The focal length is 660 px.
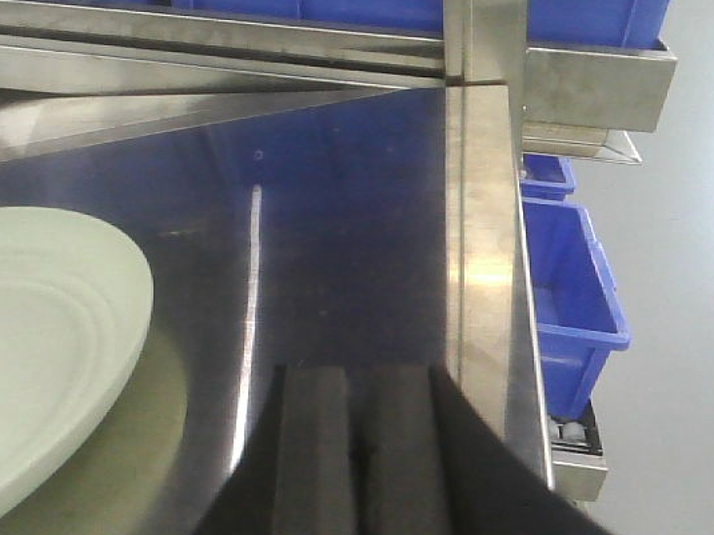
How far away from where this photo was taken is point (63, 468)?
253 millimetres

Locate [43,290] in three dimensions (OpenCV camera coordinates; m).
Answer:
(-0.154, 0.011, 0.331)

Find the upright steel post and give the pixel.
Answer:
[482, 135]

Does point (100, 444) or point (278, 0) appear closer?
point (100, 444)

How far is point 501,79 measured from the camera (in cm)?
52.6

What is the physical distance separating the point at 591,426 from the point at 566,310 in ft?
0.720

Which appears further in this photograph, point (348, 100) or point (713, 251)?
point (713, 251)

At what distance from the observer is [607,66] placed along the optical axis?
0.552 m

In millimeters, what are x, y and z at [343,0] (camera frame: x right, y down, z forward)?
(-12, -240, 585)

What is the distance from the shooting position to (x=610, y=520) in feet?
3.551

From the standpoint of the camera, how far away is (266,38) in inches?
22.95

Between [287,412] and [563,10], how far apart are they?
54.4 centimetres

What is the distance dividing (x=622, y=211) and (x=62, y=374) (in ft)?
5.622

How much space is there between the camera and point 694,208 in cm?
175.5

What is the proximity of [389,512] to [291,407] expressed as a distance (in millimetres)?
24

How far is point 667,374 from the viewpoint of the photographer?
4.285ft

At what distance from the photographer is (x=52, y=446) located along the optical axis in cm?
22.9

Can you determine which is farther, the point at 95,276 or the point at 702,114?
the point at 702,114
